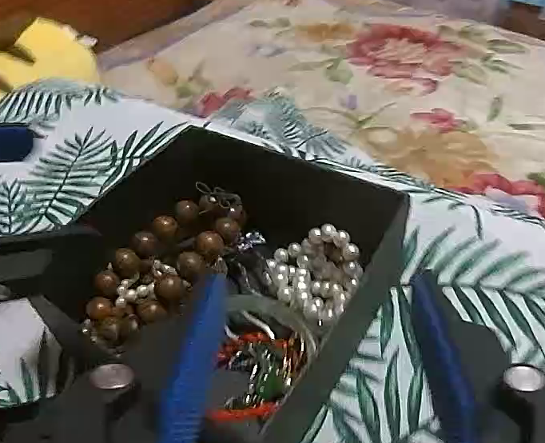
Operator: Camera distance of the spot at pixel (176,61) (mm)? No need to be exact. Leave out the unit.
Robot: 973
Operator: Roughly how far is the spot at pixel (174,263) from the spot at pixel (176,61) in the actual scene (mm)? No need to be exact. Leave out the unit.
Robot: 823
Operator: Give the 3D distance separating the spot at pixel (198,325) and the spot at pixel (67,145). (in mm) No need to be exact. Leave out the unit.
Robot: 307
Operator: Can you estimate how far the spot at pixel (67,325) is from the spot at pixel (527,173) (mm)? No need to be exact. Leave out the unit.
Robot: 736
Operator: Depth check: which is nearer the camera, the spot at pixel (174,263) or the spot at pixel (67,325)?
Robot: spot at pixel (67,325)
